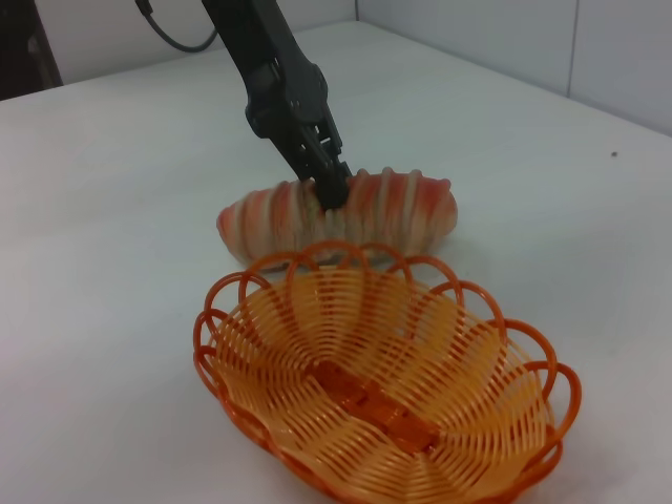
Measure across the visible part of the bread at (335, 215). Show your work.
Real size ~ 14.5 cm
Endpoints: (216, 223), (456, 208)
Apparent size = sqrt((456 - 216)**2 + (223 - 208)**2) = 240 px
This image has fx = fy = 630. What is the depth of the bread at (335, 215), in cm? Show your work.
Depth = focal length * real size / apparent size = 630 * 14.5 / 240 = 38.1 cm
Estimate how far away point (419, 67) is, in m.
0.720
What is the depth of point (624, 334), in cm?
32.7
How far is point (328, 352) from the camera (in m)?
0.321
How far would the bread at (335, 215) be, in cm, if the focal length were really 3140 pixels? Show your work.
Depth = focal length * real size / apparent size = 3140 * 14.5 / 240 = 189.7 cm
